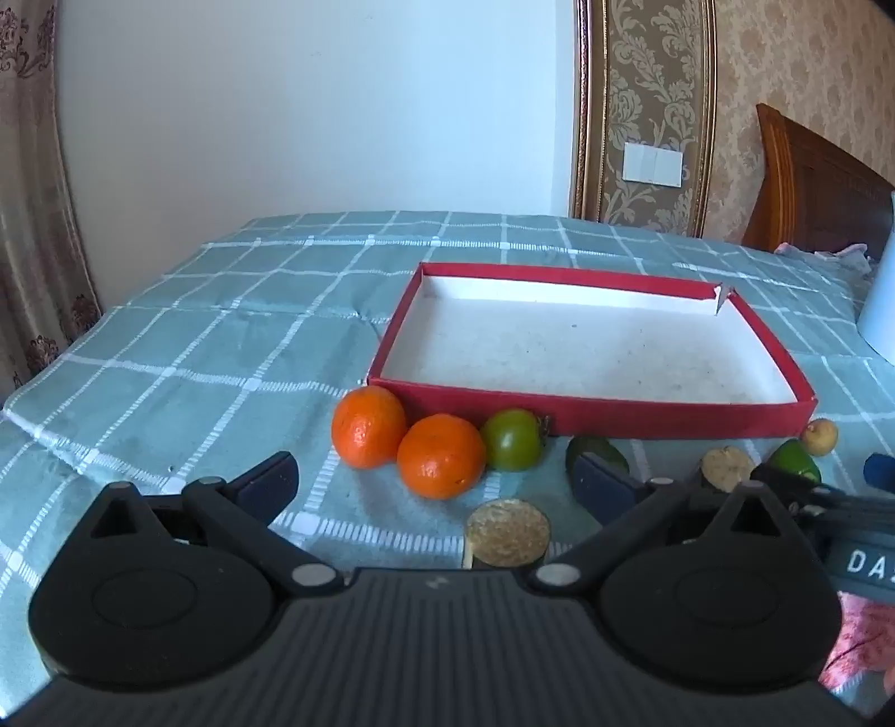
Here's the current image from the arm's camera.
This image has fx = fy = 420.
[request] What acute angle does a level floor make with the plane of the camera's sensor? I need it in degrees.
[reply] 55
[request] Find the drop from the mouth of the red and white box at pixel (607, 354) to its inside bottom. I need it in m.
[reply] 0.031
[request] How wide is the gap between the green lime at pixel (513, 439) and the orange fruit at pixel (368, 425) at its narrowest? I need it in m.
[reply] 0.038
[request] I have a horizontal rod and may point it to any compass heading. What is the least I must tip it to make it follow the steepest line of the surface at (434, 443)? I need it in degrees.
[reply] 18
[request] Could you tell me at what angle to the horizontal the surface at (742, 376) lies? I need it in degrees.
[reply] 1
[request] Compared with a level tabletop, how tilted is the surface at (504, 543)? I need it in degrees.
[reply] 4
